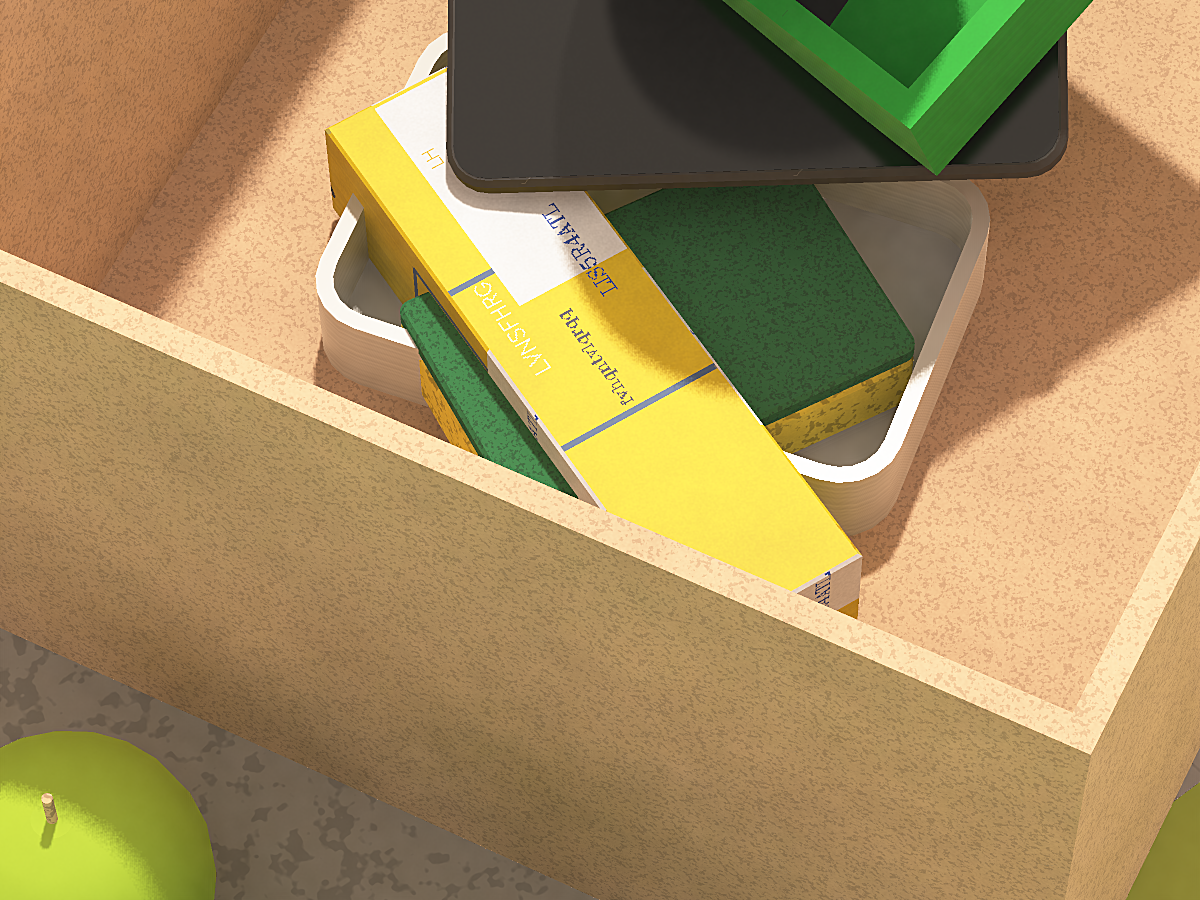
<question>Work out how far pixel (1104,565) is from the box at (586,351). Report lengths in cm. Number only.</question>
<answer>13.4</answer>
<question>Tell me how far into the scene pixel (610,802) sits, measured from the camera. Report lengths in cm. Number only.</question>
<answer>103.2</answer>
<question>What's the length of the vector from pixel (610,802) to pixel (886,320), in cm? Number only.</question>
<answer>15.4</answer>
